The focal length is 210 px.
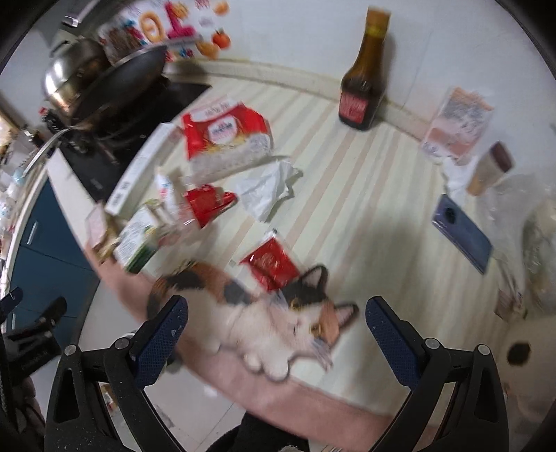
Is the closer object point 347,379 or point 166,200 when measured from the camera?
point 347,379

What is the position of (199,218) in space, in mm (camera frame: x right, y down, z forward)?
(-110, -23, 293)

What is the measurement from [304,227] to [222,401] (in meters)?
1.080

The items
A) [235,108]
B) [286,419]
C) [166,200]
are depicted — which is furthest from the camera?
[235,108]

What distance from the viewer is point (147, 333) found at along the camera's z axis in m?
0.075

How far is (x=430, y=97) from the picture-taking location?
9.78 inches

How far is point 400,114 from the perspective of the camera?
31.9cm

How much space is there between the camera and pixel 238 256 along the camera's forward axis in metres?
0.291

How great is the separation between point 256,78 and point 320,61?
17.6cm

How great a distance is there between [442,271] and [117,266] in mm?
536

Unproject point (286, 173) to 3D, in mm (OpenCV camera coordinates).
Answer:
(14, -88, 299)

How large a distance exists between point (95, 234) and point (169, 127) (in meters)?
0.253

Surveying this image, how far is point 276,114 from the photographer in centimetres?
37.8

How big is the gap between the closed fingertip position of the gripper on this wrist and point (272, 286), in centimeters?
14.8

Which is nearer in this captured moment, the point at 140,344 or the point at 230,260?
the point at 140,344

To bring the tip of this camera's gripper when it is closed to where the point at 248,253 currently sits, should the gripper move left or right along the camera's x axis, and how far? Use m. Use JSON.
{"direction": "left", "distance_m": 0.039}

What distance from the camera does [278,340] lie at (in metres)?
0.252

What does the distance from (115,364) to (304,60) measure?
50.9 cm

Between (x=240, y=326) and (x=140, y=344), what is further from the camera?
(x=240, y=326)

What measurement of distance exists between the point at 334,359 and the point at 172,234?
0.932 feet

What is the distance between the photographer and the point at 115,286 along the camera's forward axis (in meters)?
0.285

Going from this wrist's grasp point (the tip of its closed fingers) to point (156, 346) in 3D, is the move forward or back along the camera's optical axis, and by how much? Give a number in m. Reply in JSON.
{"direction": "back", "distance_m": 0.055}

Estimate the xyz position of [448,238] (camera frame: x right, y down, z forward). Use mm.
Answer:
(288, 6, 275)

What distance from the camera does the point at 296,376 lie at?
0.769 ft

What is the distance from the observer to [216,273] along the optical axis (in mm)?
286

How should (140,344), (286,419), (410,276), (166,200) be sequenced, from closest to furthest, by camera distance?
(140,344), (286,419), (410,276), (166,200)

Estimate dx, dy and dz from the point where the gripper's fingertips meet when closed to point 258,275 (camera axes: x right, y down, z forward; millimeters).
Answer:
(-25, 16, 149)
